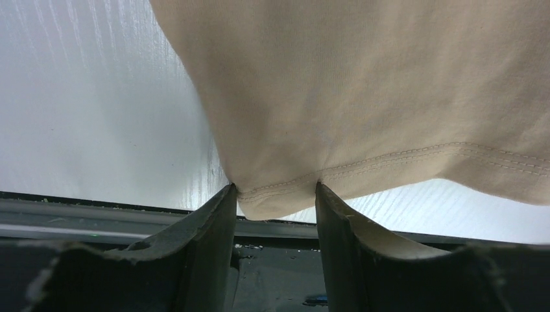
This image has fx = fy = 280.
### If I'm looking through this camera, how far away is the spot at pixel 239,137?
0.126 m

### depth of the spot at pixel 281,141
0.128 m

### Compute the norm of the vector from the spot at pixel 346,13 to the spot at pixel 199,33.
0.052 m

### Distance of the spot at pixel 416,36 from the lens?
0.103 m

